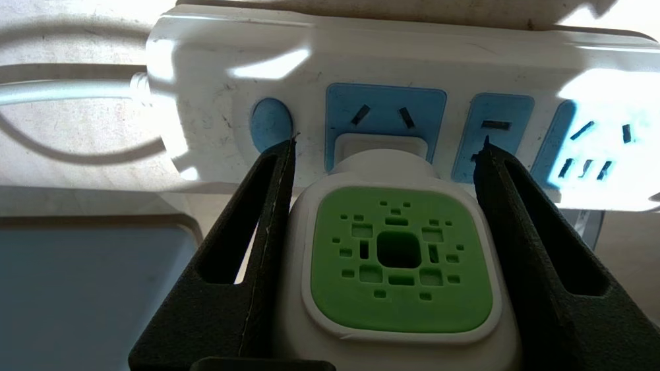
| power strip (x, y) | (428, 73) |
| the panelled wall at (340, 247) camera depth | Not in this picture. |
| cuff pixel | Can't see any cuff. |
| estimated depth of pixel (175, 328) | 65 millimeters. |
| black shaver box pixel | Black shaver box not found. |
